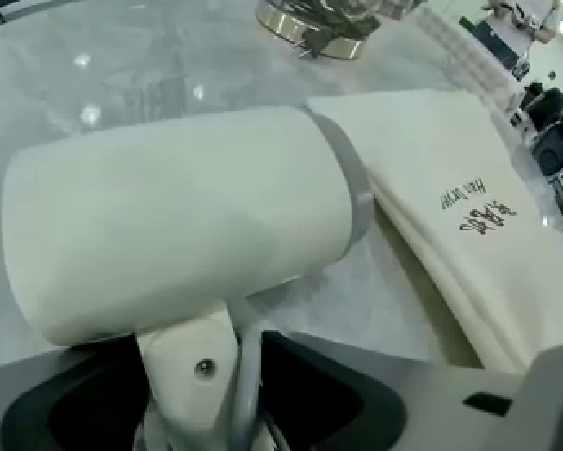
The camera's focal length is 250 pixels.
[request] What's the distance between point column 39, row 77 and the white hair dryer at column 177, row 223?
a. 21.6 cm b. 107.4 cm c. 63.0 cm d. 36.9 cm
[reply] a. 21.6 cm
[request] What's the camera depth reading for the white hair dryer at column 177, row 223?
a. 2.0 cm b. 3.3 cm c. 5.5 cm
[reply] c. 5.5 cm
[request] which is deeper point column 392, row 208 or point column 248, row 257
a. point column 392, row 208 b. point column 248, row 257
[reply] a. point column 392, row 208
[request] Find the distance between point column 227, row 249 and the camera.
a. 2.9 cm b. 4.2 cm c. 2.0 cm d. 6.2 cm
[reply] d. 6.2 cm
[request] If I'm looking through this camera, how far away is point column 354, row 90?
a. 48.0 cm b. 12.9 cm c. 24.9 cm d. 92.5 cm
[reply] c. 24.9 cm
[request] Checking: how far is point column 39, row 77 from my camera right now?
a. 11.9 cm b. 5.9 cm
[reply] a. 11.9 cm
